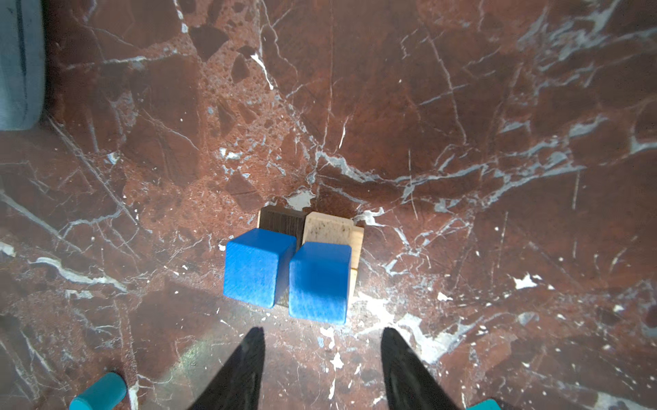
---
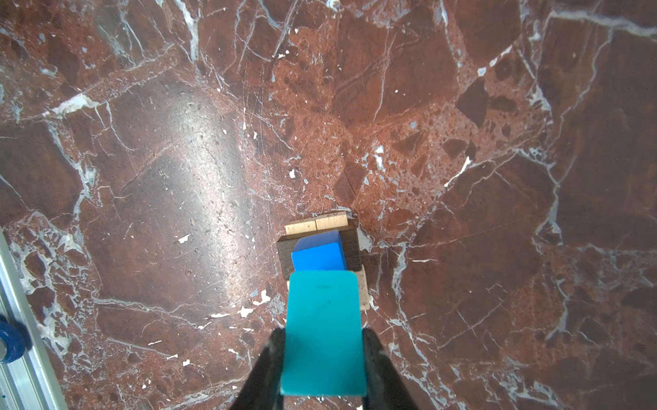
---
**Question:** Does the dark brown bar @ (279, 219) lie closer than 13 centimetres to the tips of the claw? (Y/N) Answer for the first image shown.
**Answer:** Y

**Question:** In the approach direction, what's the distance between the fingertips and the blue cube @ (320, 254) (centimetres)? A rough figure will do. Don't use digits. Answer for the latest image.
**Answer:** five centimetres

